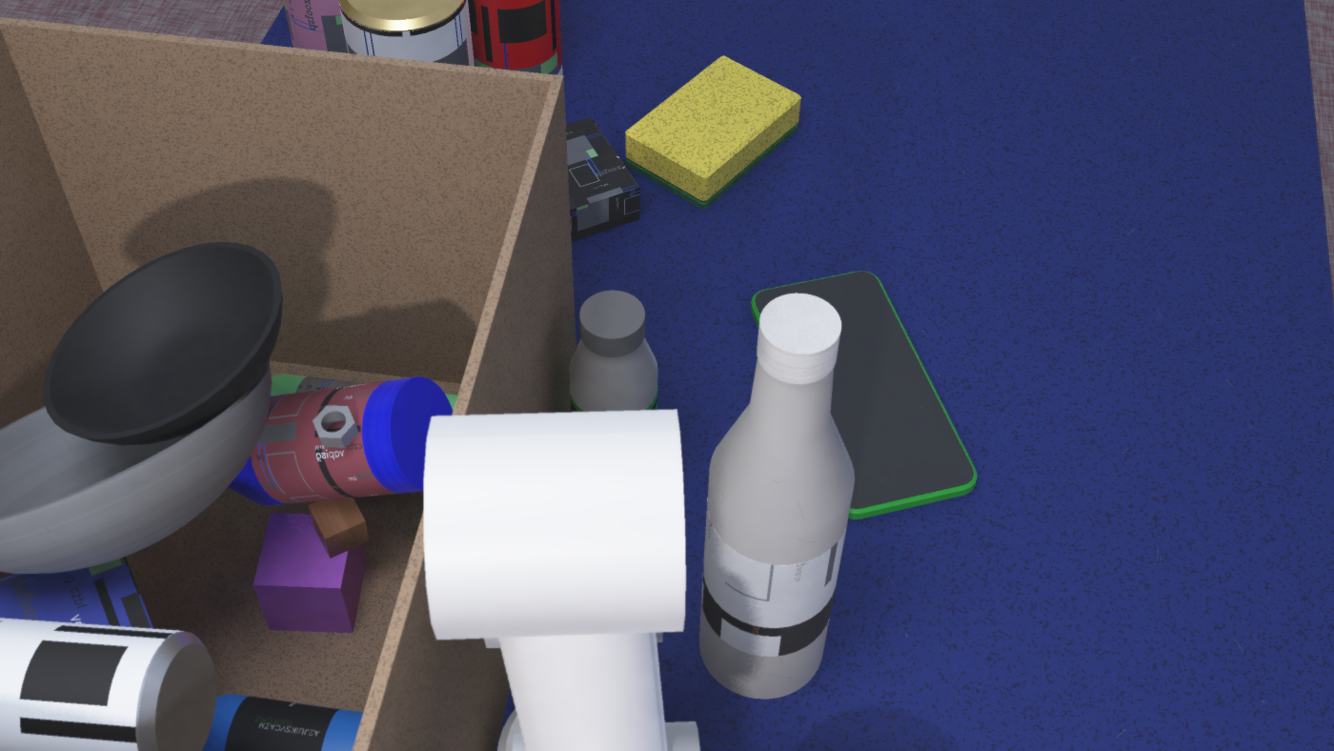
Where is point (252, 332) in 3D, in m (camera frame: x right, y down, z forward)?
(-0.173, -0.018, 0.641)

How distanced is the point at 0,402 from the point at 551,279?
0.27 metres

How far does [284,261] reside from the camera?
77.9 centimetres

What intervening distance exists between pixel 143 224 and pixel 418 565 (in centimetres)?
35.3

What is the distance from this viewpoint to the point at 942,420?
0.82 meters

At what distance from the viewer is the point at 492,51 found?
0.95 m

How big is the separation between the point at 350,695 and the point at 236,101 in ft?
0.92

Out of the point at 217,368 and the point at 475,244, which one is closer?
the point at 217,368

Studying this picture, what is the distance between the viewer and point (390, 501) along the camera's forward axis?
0.78 meters

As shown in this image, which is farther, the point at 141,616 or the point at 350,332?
the point at 350,332

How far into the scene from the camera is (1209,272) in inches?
35.52

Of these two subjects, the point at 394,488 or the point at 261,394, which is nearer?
the point at 261,394

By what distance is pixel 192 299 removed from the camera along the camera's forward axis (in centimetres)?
65.7

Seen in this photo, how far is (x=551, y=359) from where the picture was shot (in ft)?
2.38

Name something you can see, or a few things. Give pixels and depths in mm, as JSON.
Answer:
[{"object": "cube", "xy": [338, 525], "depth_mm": 702}, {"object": "bottle", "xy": [778, 511], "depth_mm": 608}]

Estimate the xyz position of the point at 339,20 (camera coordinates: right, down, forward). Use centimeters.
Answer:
(-20.2, -21.9, 94.7)

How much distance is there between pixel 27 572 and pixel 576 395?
0.26 m

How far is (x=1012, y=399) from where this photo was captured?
838mm
